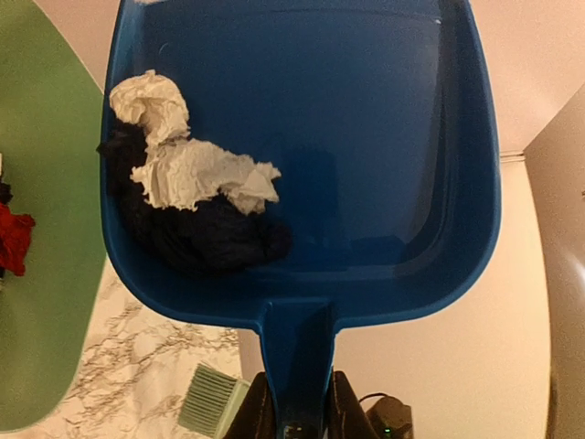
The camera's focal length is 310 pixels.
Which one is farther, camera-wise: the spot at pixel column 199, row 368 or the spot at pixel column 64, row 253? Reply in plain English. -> Of the spot at pixel column 199, row 368 and the spot at pixel column 64, row 253, the more remote from the camera is the spot at pixel column 199, row 368.
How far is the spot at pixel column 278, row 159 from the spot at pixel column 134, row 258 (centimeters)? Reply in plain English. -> The spot at pixel column 278, row 159 and the spot at pixel column 134, row 258 are 5.4 centimetres apart.
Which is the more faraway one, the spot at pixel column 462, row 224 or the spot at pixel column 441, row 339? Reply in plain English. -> Out of the spot at pixel column 462, row 224 and the spot at pixel column 441, row 339, the one further from the camera is the spot at pixel column 441, row 339.
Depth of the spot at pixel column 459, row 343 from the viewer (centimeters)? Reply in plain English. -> Looking through the camera, the spot at pixel column 459, row 343 is about 74.6 centimetres away.
